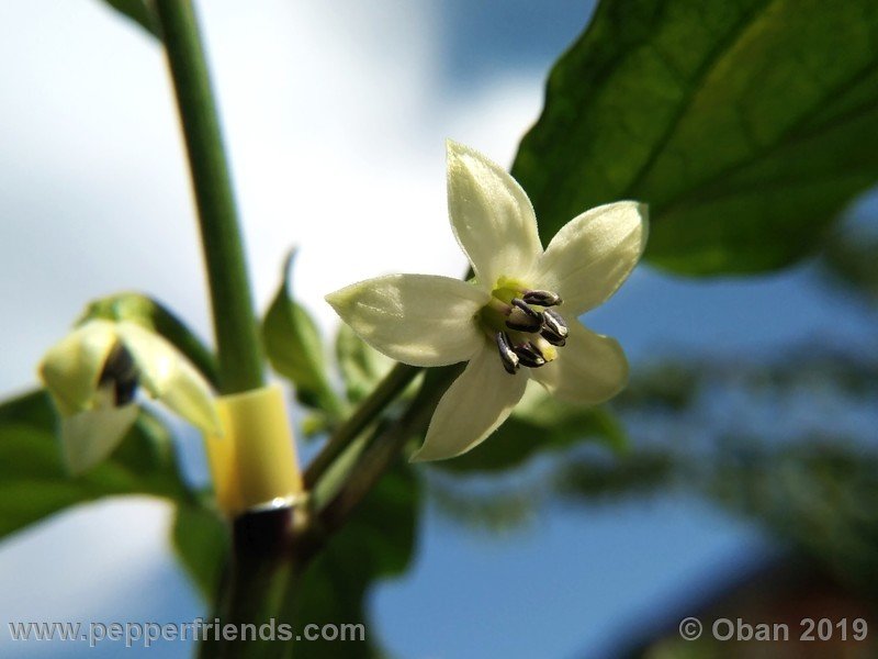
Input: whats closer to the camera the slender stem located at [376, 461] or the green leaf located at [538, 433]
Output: slender stem
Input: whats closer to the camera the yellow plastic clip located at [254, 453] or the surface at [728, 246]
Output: yellow plastic clip located at [254, 453]
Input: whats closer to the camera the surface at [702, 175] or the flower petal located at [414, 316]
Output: flower petal located at [414, 316]
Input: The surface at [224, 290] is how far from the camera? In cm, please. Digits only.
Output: 10.3
